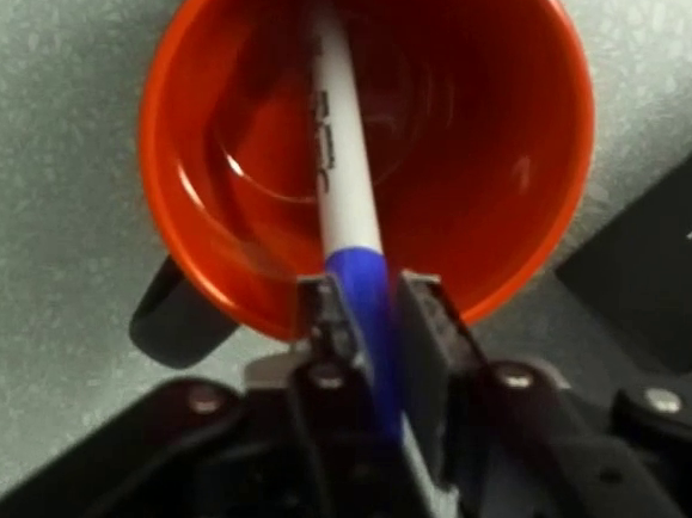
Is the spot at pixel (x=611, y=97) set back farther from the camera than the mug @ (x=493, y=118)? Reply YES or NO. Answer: YES.
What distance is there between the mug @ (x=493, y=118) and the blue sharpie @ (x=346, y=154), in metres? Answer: 0.038 metres.
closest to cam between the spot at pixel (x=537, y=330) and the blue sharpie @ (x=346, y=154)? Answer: The blue sharpie @ (x=346, y=154).
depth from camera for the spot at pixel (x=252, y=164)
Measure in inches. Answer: 9.6 inches.
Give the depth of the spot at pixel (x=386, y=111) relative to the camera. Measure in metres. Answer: 0.242 metres.
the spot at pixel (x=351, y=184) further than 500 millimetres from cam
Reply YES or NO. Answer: NO.
